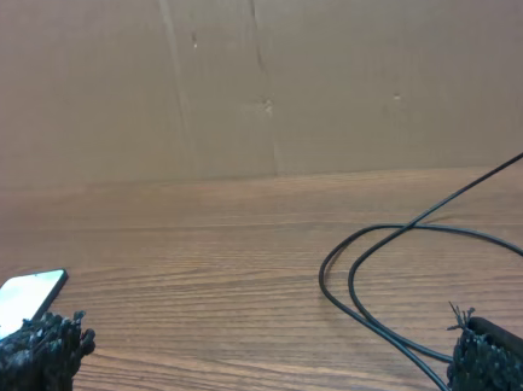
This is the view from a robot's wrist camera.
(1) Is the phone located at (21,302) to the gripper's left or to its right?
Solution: left
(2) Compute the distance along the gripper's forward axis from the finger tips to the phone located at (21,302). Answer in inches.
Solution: 10.1 in
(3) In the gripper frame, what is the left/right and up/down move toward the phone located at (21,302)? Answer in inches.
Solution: left: 10.7 in; down: 8.3 in
